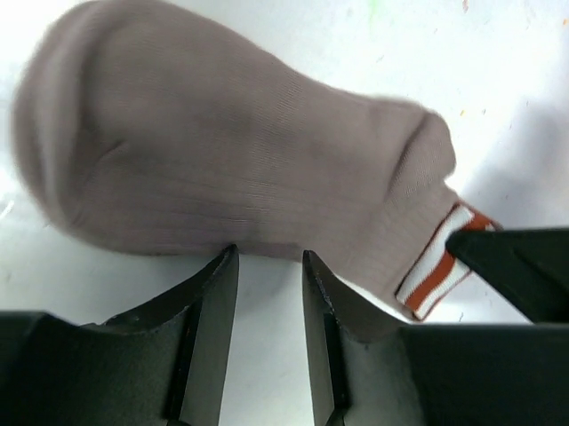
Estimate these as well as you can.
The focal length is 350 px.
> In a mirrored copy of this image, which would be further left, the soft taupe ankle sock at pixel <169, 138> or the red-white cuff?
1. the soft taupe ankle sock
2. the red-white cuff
2
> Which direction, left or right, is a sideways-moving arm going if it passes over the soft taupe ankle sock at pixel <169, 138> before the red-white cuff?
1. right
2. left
1
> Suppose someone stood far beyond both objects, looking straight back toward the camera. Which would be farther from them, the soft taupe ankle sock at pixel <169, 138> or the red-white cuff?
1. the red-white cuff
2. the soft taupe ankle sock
2
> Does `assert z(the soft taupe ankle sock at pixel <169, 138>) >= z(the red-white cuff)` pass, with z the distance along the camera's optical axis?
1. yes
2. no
2
